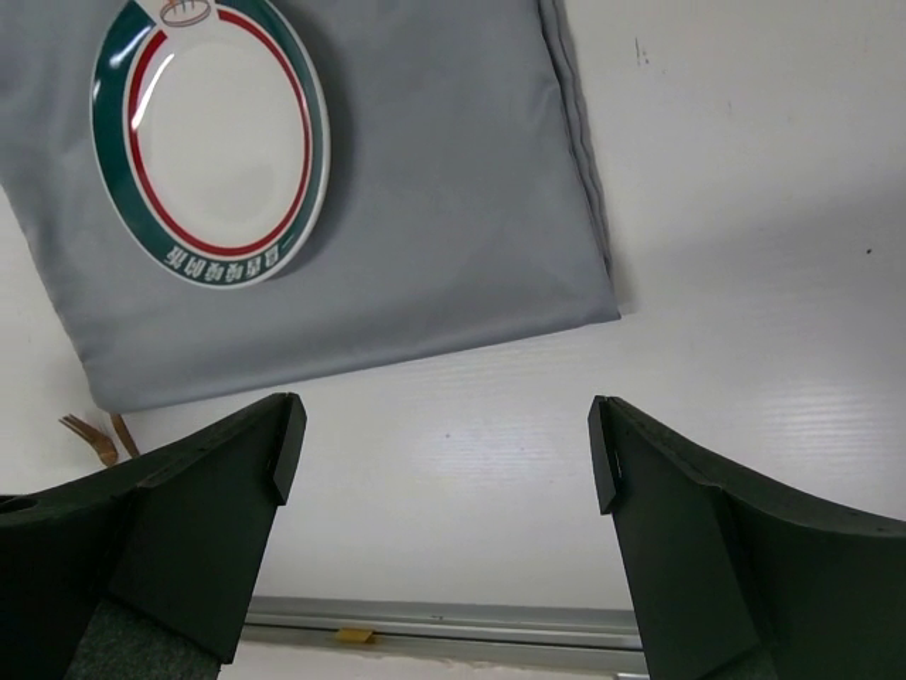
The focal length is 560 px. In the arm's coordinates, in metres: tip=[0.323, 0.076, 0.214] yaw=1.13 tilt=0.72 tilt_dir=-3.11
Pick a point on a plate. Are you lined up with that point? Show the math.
Plate: at (213, 131)
Where the gripper would land if lowered straight down: (579, 295)
Gap right in the picture ≈ -0.257 m
Gap up in the picture ≈ 0.100 m
Picture right, in the arm's axes = (cos(yaw), sin(yaw)) = (cos(1.13), sin(1.13)) = (0.427, 0.904)
Picture up, in the arm's axes = (-sin(yaw), cos(yaw)) = (-0.904, 0.427)
Move = gap right × picture right + gap up × picture up = -0.257 × (0.427, 0.904) + 0.100 × (-0.904, 0.427) = (-0.200, -0.190) m
New position = tip + move = (0.323, 0.076) + (-0.200, -0.190) = (0.123, -0.114) m
Distance to move = √((-0.200)² + (-0.190)²) = 0.276 m
Lined up (within 0.02 m)? 0.276 ≥ 0.02, so no
